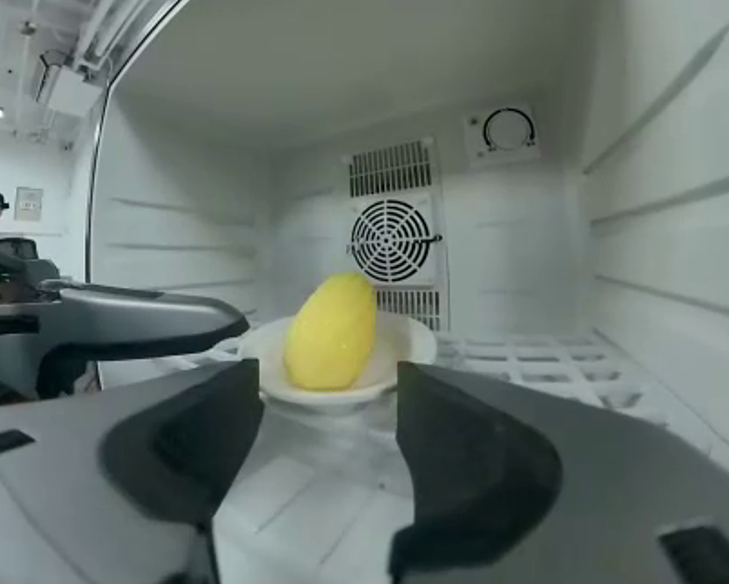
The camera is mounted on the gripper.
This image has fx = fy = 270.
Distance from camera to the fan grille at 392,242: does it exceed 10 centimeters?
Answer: yes
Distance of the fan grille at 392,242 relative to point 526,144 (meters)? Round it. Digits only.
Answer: 0.15
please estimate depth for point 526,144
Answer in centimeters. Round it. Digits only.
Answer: 20
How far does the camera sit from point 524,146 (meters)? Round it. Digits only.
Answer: 0.20
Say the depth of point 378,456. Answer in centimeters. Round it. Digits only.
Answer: 30
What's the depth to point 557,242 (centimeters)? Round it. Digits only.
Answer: 21
